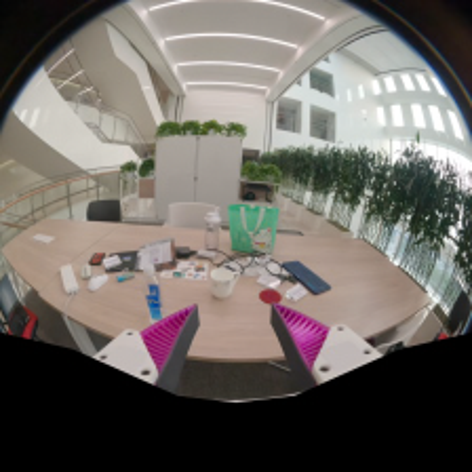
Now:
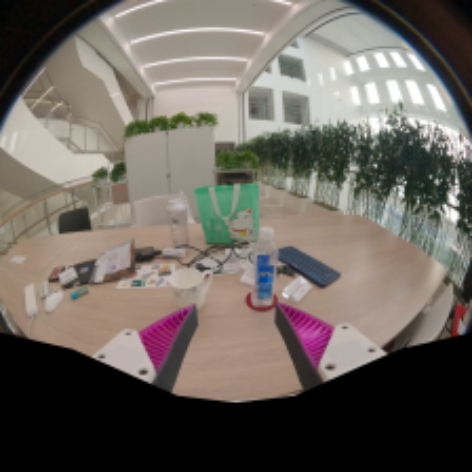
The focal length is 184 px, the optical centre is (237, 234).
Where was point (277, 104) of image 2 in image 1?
[304, 117]
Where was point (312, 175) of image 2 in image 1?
[330, 195]
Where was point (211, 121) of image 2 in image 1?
[241, 131]
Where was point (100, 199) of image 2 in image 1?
[125, 190]
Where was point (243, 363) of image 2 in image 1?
[254, 334]
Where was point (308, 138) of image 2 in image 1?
[330, 158]
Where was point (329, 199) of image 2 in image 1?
[342, 219]
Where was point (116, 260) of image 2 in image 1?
[158, 254]
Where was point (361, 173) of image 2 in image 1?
[374, 200]
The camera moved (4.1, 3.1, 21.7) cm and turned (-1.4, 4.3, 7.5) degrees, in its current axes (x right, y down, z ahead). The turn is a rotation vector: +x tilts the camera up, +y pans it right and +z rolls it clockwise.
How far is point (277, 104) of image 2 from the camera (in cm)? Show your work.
Match in image 1: (304, 117)
Lens distortion: too large to triangulate
Estimated depth ≈ 540.1 cm
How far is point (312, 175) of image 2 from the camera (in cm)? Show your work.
Match in image 1: (330, 195)
Lens distortion: too large to triangulate
Estimated depth ≈ 313.6 cm
